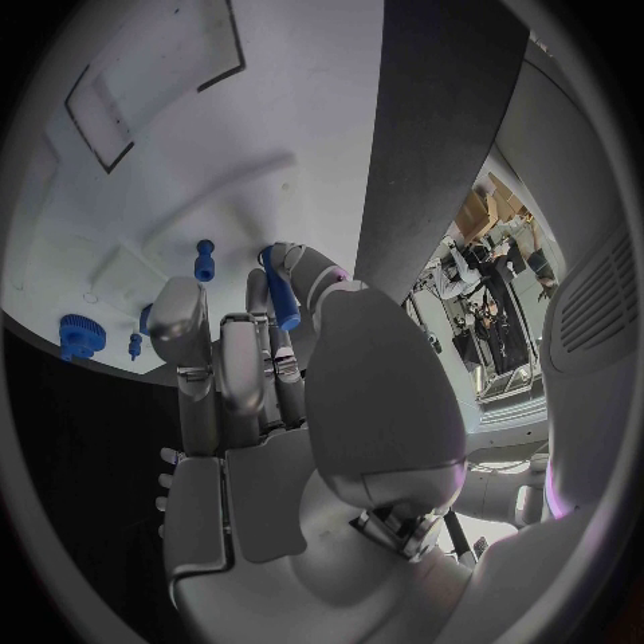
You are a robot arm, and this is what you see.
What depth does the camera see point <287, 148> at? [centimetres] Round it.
8
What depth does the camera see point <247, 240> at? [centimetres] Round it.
12
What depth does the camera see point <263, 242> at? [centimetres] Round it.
12
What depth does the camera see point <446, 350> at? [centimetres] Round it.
263
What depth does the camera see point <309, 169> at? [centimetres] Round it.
10
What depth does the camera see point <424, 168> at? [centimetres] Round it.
12
